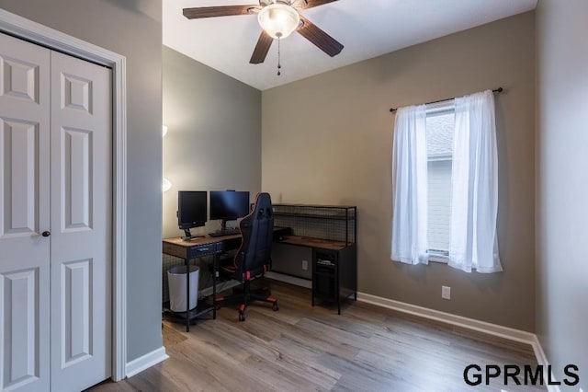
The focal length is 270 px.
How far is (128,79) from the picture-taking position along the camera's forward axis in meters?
1.84

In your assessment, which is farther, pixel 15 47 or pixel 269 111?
pixel 269 111

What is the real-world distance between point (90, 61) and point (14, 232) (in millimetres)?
1114

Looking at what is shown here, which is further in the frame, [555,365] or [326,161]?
[326,161]

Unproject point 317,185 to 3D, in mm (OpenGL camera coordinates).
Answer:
(314, 142, -3566)

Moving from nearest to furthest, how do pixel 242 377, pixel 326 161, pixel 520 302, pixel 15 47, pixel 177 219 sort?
pixel 15 47 < pixel 242 377 < pixel 520 302 < pixel 177 219 < pixel 326 161

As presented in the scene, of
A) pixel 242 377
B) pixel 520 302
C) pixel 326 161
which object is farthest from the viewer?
pixel 326 161

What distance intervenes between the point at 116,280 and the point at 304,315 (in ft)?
5.87

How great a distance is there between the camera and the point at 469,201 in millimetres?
2408

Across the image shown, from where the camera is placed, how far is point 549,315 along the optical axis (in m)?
1.82

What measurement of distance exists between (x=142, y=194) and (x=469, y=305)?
3.00 m

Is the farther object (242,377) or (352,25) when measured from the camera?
(352,25)

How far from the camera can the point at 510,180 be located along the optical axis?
232 cm

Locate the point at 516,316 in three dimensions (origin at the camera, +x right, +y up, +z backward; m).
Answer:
(1.94, -1.04, -2.31)

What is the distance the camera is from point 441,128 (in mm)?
2680

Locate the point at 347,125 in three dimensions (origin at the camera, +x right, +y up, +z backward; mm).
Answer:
(661, 865, -3273)

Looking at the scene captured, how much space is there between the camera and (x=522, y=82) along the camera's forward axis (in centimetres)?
227

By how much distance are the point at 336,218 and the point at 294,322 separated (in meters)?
1.23

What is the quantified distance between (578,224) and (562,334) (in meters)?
0.71

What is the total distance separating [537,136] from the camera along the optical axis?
2.17m

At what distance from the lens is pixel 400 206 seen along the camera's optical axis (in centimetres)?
277

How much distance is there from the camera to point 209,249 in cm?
264

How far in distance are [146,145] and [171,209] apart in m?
1.20
